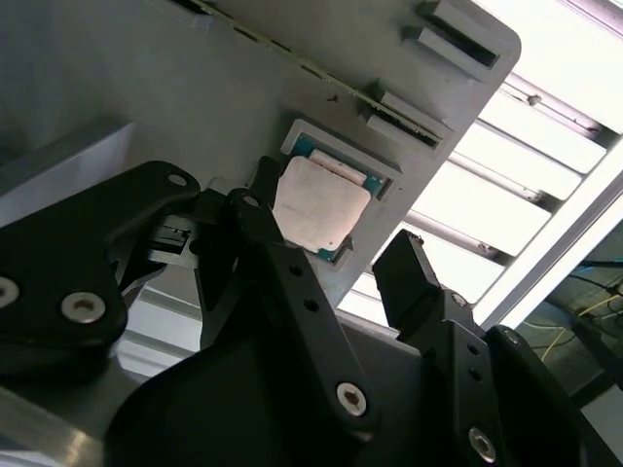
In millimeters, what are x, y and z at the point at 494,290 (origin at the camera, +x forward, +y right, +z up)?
(237, 113, -37)

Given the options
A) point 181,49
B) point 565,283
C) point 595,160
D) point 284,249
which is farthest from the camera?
point 565,283

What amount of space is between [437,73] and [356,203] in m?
0.068

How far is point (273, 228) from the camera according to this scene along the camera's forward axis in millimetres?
108

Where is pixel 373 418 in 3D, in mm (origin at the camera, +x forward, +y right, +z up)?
(63, 10, -31)

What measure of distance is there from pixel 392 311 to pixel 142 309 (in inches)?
7.09

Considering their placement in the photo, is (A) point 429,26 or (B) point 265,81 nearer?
(A) point 429,26

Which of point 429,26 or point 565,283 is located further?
point 565,283

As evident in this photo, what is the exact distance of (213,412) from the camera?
61 mm

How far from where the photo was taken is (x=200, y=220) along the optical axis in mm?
107

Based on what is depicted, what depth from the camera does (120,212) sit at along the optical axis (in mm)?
87

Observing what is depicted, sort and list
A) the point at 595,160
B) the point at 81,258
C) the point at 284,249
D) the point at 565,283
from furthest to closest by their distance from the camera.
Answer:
the point at 565,283 → the point at 595,160 → the point at 284,249 → the point at 81,258

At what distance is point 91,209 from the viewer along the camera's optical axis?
83 mm

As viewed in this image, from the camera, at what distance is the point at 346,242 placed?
0.203 metres

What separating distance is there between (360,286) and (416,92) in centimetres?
11.6

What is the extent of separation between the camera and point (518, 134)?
0.624 feet

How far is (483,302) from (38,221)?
0.777 feet

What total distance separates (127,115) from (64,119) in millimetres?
31

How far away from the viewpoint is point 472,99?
175mm

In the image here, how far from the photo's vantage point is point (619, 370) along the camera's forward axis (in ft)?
3.531

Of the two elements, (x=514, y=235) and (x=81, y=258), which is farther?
(x=514, y=235)

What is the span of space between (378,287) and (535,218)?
12.0cm

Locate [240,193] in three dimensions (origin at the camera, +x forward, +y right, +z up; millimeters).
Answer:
(120, -21, 12)
